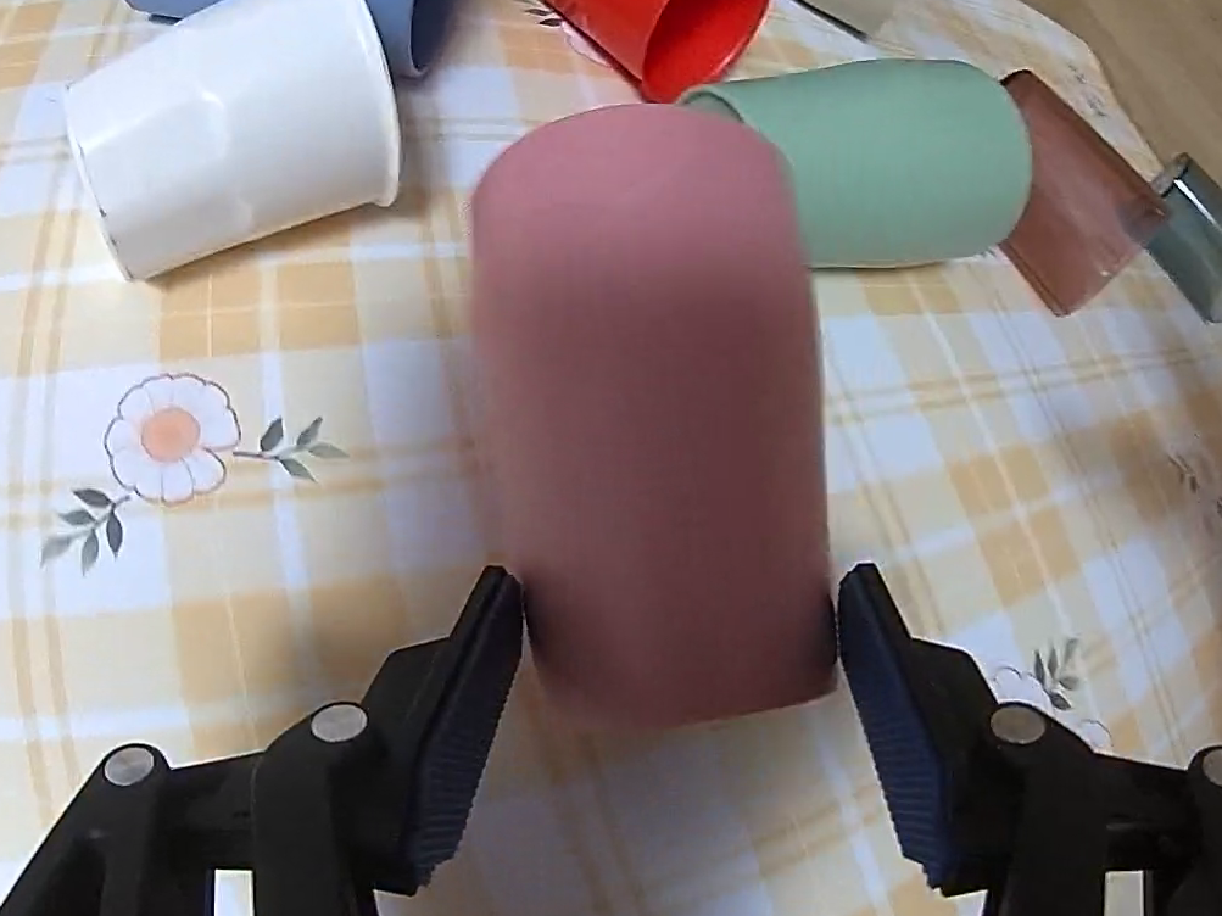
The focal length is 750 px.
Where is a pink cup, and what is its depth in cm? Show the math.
Position in the image: (643, 311)
Endpoints: (484, 432), (820, 400)
Apparent size = √((820 − 484)² + (432 − 400)²) = 338 px
Actual size ≈ 5.7 cm
Distance = focal length × actual size / apparent size = 750 × 5.7 / 338 = 12.6 cm
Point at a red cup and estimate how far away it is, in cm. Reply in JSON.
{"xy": [712, 9], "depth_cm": 25.1}
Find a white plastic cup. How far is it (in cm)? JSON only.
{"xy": [244, 124], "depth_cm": 12.1}
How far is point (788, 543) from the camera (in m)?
0.113
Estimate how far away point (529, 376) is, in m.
0.119
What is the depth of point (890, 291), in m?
0.249
